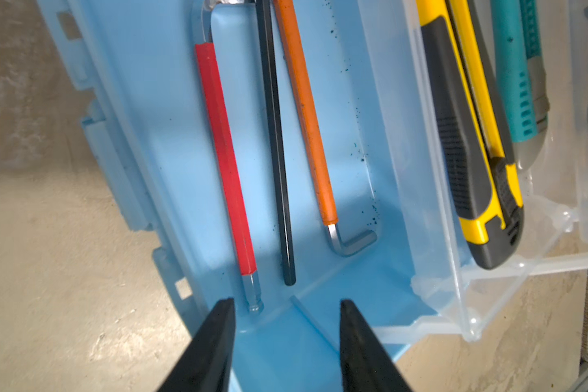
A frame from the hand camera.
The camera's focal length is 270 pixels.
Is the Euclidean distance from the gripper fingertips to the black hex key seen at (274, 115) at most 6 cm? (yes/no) no
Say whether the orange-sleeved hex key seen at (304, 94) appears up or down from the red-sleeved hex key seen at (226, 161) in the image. up
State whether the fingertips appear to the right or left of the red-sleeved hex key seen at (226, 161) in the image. right
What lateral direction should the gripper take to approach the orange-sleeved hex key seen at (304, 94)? right
